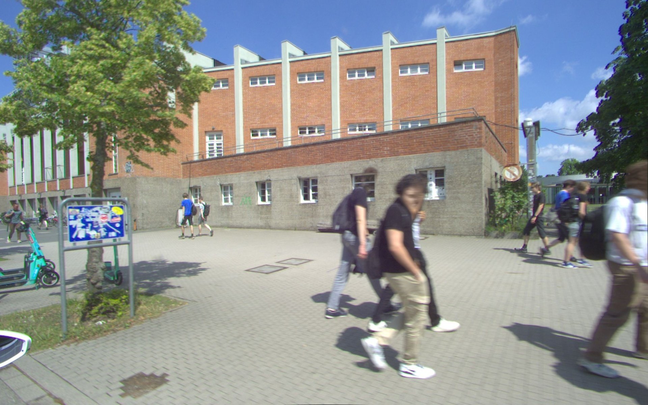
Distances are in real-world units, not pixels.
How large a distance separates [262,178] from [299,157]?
8.70 ft

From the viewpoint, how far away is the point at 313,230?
1600 centimetres

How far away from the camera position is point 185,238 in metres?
14.0

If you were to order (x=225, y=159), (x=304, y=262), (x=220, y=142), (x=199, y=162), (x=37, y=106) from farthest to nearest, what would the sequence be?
(x=220, y=142), (x=199, y=162), (x=225, y=159), (x=304, y=262), (x=37, y=106)

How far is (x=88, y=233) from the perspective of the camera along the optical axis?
13.8 feet

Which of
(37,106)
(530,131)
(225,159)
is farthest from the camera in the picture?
(225,159)

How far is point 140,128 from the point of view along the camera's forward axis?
490 centimetres

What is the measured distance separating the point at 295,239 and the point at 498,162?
10.6m

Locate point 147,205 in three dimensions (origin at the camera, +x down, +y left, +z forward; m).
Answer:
(-0.18, 10.56, 19.84)

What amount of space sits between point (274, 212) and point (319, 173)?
132 inches

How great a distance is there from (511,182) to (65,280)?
14067 millimetres

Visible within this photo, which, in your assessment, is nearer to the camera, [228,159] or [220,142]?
[228,159]

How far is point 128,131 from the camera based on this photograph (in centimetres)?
515

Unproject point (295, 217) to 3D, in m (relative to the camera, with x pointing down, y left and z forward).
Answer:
(0.42, 1.47, 16.63)

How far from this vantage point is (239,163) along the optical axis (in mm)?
18826

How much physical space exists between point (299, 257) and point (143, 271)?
12.0ft

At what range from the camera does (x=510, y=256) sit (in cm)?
829

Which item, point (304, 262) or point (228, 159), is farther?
point (228, 159)

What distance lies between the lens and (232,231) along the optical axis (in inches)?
638

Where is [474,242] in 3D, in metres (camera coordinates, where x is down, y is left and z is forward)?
(1.06, -4.95, 10.98)

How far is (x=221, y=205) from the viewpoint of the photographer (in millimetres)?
19646

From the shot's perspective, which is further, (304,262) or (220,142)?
(220,142)

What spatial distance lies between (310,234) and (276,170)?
15.0ft
